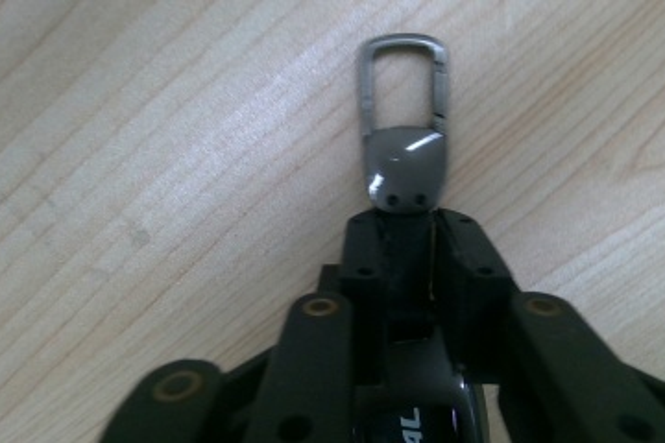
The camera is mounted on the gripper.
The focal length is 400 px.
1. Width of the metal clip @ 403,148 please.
22mm
